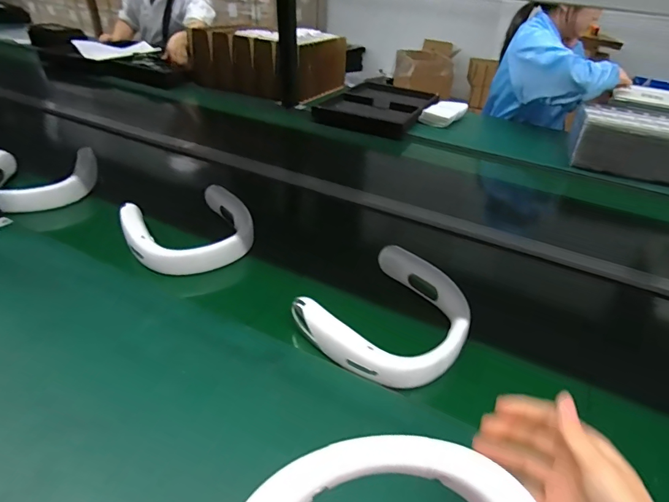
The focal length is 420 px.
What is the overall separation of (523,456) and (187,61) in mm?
1797

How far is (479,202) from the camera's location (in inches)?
69.99

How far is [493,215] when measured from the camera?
176.9 centimetres

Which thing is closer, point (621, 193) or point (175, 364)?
point (175, 364)

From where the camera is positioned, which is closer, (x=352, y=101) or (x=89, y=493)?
(x=89, y=493)

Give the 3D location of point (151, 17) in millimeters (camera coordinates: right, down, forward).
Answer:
(-879, -1137, 2142)

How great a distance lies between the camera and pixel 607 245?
4.968 feet

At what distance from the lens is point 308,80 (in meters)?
1.460

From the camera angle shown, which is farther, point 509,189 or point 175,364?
point 509,189

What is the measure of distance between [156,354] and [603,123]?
113.2 centimetres

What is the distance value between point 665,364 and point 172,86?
8.243ft

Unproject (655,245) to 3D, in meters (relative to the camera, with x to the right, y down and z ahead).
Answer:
(1.150, -0.021, 1.409)

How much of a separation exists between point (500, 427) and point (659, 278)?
1.517 metres

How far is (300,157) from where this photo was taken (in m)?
1.399

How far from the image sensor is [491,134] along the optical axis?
138.4 centimetres

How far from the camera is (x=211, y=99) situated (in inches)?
63.12

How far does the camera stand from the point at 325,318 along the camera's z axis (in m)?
0.521

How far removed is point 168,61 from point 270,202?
2.459 ft

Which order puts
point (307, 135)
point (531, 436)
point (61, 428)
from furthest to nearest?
point (307, 135) > point (61, 428) > point (531, 436)

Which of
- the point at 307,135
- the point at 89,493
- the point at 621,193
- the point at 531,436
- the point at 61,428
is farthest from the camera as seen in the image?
the point at 307,135

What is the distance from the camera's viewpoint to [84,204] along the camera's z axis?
868 millimetres

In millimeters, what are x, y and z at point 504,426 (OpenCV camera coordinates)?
(135, 139, 323)

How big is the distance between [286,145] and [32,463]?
3.756 ft
